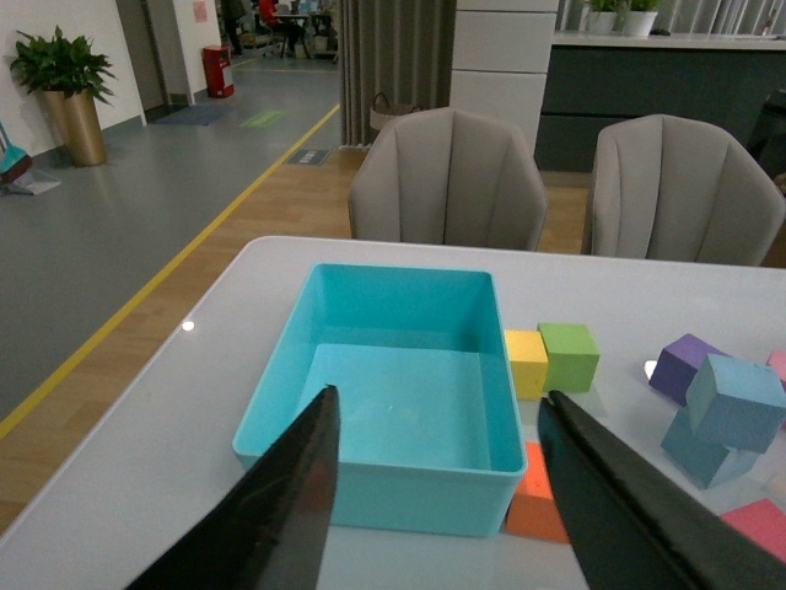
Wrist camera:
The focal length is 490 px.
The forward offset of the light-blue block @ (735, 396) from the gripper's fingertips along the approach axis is 252 mm.
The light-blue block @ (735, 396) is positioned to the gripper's right.
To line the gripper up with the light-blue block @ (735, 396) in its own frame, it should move 295 mm right and 217 mm down.
